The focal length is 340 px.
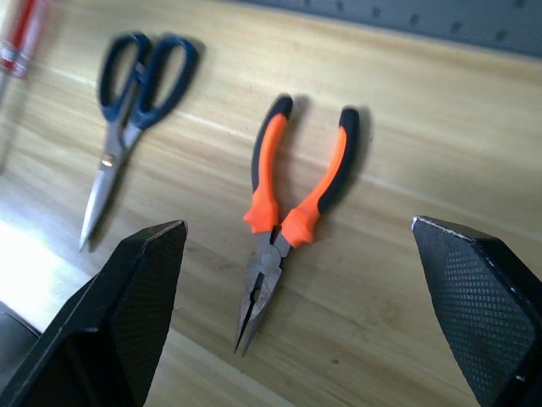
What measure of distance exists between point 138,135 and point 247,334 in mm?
166

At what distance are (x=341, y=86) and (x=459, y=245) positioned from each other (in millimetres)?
162

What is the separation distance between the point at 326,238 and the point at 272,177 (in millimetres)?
50

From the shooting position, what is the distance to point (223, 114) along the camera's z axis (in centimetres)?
23.6

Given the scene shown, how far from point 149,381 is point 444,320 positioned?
0.073m

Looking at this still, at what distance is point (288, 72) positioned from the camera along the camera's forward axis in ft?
0.751

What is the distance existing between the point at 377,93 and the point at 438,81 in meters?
0.036

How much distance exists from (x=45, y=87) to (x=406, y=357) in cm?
35.1

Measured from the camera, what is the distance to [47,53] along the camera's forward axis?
30.6cm

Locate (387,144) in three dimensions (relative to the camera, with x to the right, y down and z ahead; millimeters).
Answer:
(72, -34, 198)

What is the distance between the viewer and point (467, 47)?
0.653ft

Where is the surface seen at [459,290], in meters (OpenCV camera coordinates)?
(0.045, 0.021, 0.077)

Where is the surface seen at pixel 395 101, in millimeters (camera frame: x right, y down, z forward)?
(79, -61, 203)

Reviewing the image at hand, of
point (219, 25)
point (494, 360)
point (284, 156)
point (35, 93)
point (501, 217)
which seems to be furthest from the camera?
point (35, 93)

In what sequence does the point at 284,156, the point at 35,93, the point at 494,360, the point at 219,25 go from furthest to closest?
1. the point at 35,93
2. the point at 219,25
3. the point at 284,156
4. the point at 494,360

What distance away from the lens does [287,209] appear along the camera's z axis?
206mm

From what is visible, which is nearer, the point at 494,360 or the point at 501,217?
the point at 494,360

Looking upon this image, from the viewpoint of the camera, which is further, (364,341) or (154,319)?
(364,341)

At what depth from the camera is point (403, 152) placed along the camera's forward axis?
0.195 meters

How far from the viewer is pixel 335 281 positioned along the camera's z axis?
0.623 feet

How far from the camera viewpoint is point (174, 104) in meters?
0.250

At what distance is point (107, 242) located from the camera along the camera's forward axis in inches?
9.50

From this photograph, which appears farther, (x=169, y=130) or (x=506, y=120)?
(x=169, y=130)
